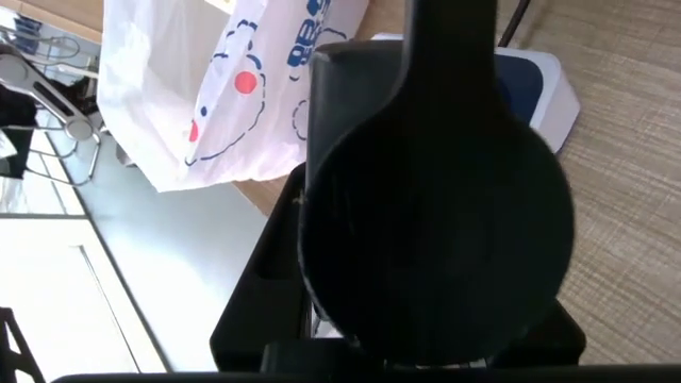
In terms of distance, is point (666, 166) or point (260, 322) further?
point (666, 166)

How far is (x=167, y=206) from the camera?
1634 mm

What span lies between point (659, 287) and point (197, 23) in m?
0.35

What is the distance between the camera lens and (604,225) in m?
0.15

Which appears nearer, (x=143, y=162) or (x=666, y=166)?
(x=666, y=166)

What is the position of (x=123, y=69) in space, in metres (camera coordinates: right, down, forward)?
(-0.182, -0.100, 0.286)

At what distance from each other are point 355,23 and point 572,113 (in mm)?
160

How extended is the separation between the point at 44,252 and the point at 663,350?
8.260 ft

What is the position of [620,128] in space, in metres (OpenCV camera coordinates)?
(0.126, -0.028, 0.155)

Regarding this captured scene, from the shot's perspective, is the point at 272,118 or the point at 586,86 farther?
the point at 272,118

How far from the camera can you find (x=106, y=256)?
6.455ft

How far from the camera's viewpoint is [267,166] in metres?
0.27

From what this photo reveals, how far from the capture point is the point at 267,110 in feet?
0.81

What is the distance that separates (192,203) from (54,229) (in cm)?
116.0

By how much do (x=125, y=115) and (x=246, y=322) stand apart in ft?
0.99

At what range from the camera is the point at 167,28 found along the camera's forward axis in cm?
28.8

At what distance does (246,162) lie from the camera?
10.23 inches

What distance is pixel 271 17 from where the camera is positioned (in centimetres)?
20.5

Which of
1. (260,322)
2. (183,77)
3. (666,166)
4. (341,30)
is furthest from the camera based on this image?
(183,77)

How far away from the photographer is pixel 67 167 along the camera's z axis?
7.736 ft

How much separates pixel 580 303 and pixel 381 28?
205mm

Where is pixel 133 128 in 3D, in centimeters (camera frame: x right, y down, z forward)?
(-18.1, -5.4, 29.9)

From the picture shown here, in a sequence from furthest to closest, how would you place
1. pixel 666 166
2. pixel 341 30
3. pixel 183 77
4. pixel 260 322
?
pixel 183 77 > pixel 341 30 > pixel 666 166 > pixel 260 322
